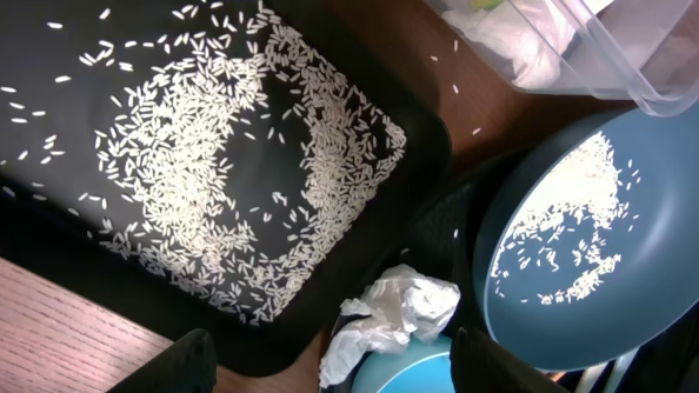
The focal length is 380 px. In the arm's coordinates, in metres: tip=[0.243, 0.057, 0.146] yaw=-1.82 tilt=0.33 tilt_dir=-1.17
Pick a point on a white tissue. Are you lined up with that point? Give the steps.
White tissue: pixel (408, 301)
Spot straight below the gripper: (268, 207)
Error right in the image ≈ 0.084 m
Error up in the image ≈ -0.060 m
Image right, in the arm's axes = (cos(yaw), sin(yaw)) = (cos(-1.82), sin(-1.82)) = (-0.247, -0.969)
Image up, in the arm's axes = (-sin(yaw), cos(yaw)) = (0.969, -0.247)
Move = error right × image right + error up × image up = 0.084 × (-0.247, -0.969) + (-0.060) × (0.969, -0.247) = (-0.079, -0.067) m
Target = tip + move = (0.243, 0.057) + (-0.079, -0.067) = (0.164, -0.010) m
Distance to move = √((-0.079)² + (-0.067)²) = 0.104 m
Lined up (within 0.02 m)? 0.104 ≥ 0.02, so no
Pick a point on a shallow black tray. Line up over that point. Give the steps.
Shallow black tray: pixel (27, 230)
Spot straight below the gripper: (268, 207)
Error right in the image ≈ -0.127 m
Error up in the image ≈ -0.003 m
Image right, in the arm's axes = (cos(yaw), sin(yaw)) = (cos(-1.82), sin(-1.82)) = (-0.247, -0.969)
Image up, in the arm's axes = (-sin(yaw), cos(yaw)) = (0.969, -0.247)
Move = error right × image right + error up × image up = -0.127 × (-0.247, -0.969) + (-0.003) × (0.969, -0.247) = (0.028, 0.124) m
Target = tip + move = (0.243, 0.057) + (0.028, 0.124) = (0.271, 0.181) m
Distance to move = √(0.028² + 0.124²) = 0.127 m
Lined up already (within 0.02 m)? 0.127 ≥ 0.02, so no
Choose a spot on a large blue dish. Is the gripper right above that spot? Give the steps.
Large blue dish: pixel (565, 335)
Spot straight below the gripper: (268, 207)
Error right in the image ≈ 0.229 m
Error up in the image ≈ -0.114 m
Image right, in the arm's axes = (cos(yaw), sin(yaw)) = (cos(-1.82), sin(-1.82)) = (-0.247, -0.969)
Image up, in the arm's axes = (-sin(yaw), cos(yaw)) = (0.969, -0.247)
Move = error right × image right + error up × image up = 0.229 × (-0.247, -0.969) + (-0.114) × (0.969, -0.247) = (-0.167, -0.194) m
Target = tip + move = (0.243, 0.057) + (-0.167, -0.194) = (0.076, -0.137) m
Distance to move = √((-0.167)² + (-0.194)²) = 0.256 m
Lined up (within 0.02 m)? 0.256 ≥ 0.02, so no
